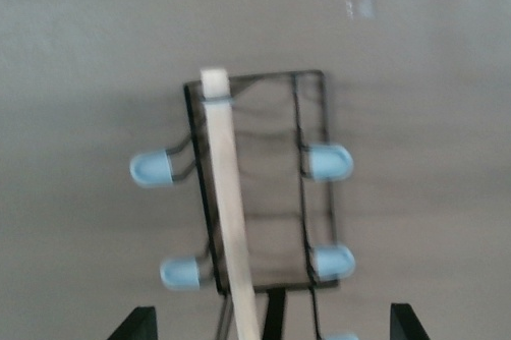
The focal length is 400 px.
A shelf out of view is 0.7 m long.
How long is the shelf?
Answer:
0.7 m
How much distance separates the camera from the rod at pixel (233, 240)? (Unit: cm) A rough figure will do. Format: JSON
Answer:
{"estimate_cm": 22}
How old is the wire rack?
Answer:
I can't tell the rack's age from the photo.
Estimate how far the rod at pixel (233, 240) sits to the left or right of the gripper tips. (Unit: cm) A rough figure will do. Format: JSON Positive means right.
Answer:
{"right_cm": -3}
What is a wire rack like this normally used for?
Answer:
A wire rack like this is normally used to hold or dry items such as dishes or cups.
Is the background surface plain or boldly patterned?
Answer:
The background surface is mostly plain grey, with faint soft shadows.
